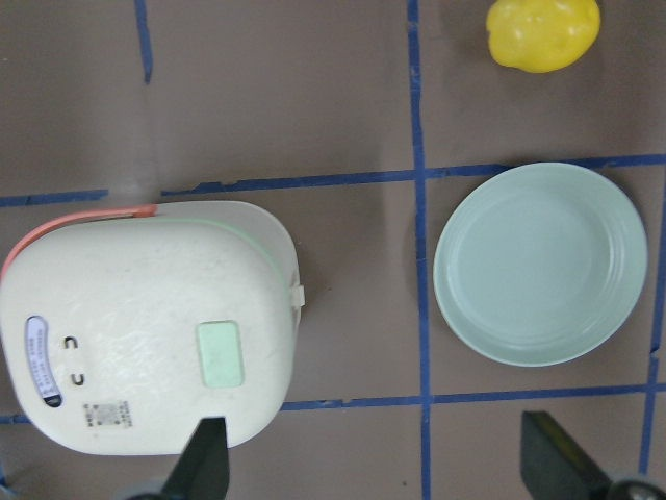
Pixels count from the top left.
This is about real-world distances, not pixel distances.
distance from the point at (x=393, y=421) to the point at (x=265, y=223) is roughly 26.4 cm
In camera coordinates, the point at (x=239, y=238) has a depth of 31.0 cm.
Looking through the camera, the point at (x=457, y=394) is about 50.6 cm away.
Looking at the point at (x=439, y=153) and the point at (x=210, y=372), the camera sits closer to the point at (x=210, y=372).
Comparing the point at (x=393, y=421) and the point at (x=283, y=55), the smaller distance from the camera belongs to the point at (x=283, y=55).
